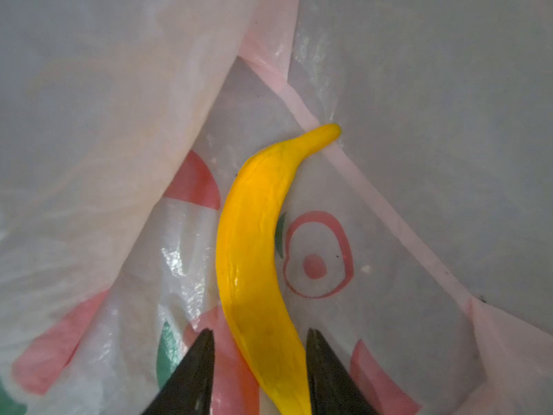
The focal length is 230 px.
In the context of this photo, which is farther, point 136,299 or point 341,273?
point 341,273

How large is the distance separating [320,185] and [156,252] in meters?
0.102

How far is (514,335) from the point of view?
18.0cm

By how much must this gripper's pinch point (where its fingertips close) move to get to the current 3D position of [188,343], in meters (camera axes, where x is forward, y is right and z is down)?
(0.031, -0.041, 0.020)

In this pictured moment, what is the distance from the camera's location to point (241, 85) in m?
0.133

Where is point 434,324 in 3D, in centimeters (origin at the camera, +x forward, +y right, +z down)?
(16.5, 10.6, 7.4)

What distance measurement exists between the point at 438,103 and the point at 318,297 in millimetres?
148

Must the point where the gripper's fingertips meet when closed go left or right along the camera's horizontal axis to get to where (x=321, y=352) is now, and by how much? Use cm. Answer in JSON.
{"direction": "right", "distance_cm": 2.2}

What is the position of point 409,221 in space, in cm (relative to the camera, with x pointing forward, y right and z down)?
(16.0, 8.8, 0.9)

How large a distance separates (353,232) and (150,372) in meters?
0.139

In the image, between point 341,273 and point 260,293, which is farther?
point 341,273

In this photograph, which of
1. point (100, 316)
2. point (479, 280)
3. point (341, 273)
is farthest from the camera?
point (479, 280)

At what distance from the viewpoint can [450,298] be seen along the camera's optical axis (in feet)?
0.550

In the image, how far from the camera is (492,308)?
0.576ft

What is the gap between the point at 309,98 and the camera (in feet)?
0.470

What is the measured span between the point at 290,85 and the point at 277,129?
0.086ft

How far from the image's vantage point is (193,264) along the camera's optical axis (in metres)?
0.127

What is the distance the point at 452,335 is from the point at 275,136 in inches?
6.87

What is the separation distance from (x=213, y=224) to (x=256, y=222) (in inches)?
1.03

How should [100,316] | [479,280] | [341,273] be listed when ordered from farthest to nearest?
[479,280] → [341,273] → [100,316]

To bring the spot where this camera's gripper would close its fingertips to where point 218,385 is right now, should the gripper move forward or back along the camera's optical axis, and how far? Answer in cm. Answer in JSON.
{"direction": "forward", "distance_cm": 3.0}

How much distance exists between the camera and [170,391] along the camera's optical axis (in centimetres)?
6.2

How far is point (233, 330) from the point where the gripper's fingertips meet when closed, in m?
0.028

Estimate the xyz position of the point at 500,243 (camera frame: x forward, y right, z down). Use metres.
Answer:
(0.177, 0.159, 0.024)

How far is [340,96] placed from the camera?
0.487 ft

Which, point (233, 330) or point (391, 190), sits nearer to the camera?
point (233, 330)

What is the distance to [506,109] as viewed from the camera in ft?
0.592
